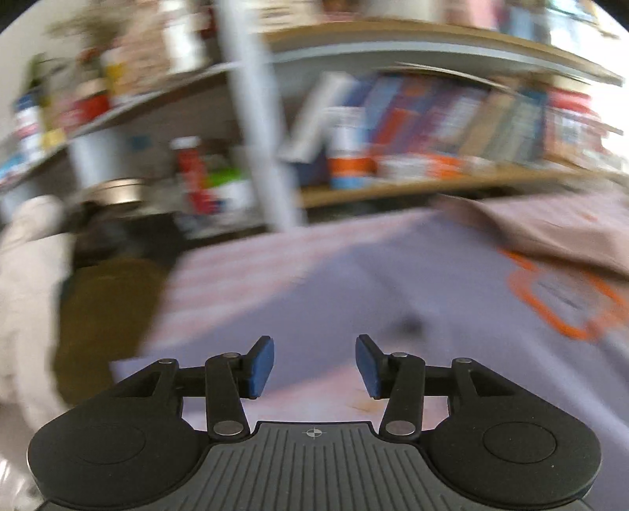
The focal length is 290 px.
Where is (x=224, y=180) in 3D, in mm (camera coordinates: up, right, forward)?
(167, -168, 509)

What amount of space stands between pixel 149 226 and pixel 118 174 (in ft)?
0.951

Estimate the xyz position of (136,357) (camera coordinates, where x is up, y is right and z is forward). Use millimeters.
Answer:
(-96, -200, 274)

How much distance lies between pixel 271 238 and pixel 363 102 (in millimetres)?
298

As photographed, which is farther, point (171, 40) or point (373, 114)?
point (373, 114)

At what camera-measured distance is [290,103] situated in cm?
62.7

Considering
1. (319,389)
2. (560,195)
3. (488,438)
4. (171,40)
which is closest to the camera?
(488,438)

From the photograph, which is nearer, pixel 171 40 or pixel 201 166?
pixel 171 40

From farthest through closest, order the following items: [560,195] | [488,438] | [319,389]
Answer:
1. [560,195]
2. [319,389]
3. [488,438]

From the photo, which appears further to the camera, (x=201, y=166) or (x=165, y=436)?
(x=201, y=166)

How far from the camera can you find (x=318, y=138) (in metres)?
0.477

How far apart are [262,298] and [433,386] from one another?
27.5 cm

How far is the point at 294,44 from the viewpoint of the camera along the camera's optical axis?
15.59 inches

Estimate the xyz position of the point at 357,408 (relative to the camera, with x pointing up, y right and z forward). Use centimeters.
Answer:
(-10.4, 3.2, 20.4)

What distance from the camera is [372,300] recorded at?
307 millimetres

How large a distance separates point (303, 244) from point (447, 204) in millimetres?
228

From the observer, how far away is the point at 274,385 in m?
0.236

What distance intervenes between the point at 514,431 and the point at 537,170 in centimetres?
67.7

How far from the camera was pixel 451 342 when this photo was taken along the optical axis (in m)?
0.236

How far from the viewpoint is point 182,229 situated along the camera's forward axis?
0.518 metres

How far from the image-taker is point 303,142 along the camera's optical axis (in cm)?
41.2

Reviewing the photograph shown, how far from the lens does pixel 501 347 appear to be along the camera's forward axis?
8.45 inches

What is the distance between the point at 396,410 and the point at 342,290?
0.867 feet
